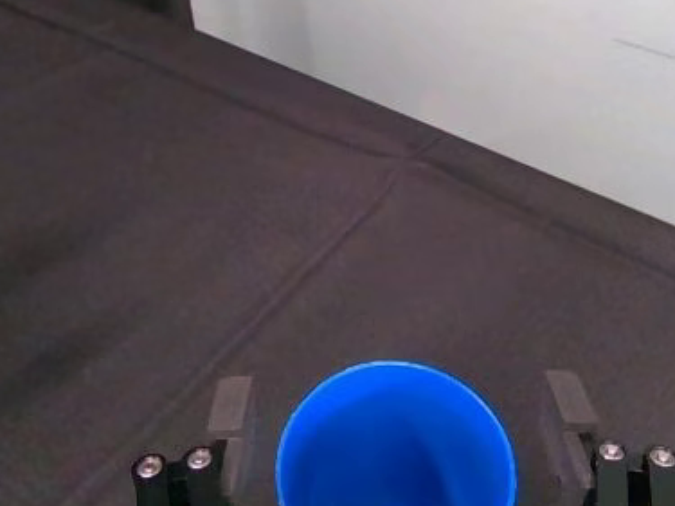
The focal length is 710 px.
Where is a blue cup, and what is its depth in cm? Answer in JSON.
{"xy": [391, 452], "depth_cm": 22.6}
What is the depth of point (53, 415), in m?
0.304
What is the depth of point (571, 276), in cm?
36.0
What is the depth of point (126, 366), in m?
0.323
